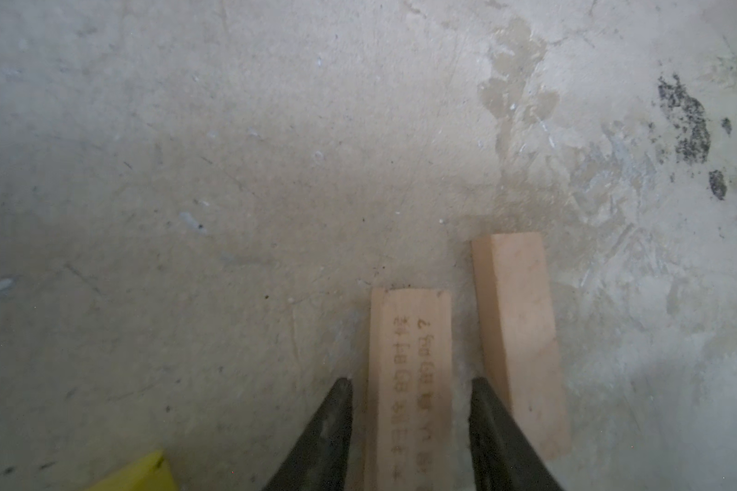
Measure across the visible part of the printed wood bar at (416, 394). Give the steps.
Actual size ~ 2.7 cm
Edge pixels: (367, 394), (452, 395)
Size in pixels = sqrt((452 - 367)**2 + (395 - 394)**2) = 85 px
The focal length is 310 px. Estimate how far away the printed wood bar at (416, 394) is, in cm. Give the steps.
Depth = focal length * actual size / size in pixels = 310 * 2.7 / 85 = 9.8 cm
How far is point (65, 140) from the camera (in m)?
0.09
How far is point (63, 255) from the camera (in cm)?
8.3
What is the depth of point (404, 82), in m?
0.13
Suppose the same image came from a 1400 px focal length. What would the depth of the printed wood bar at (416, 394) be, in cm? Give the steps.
Depth = focal length * actual size / size in pixels = 1400 * 2.7 / 85 = 44.5 cm
